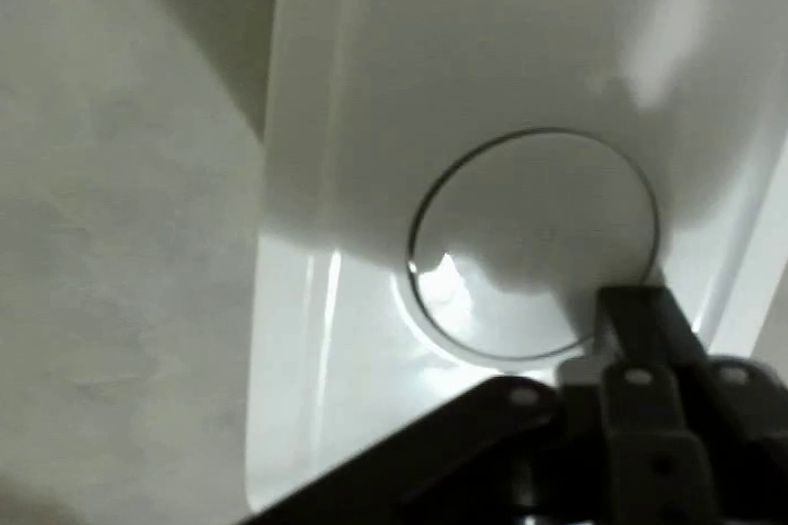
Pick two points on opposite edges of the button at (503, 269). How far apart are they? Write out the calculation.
Real size ≈ 5.2 cm
Opposite edges: (441, 336), (615, 149)
Size in pixels = sqrt((615 - 441)^2 + (336 - 149)^2) = 255 px
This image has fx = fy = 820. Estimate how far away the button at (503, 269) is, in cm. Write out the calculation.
Distance from the camera = focal length * real size / size in pixels = 820 * 5.2 / 255 = 16.7 cm
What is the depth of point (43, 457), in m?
0.349
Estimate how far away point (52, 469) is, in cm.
35.2
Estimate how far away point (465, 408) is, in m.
0.116
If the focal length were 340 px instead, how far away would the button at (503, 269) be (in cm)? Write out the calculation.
Distance from the camera = focal length * real size / size in pixels = 340 * 5.2 / 255 = 6.9 cm
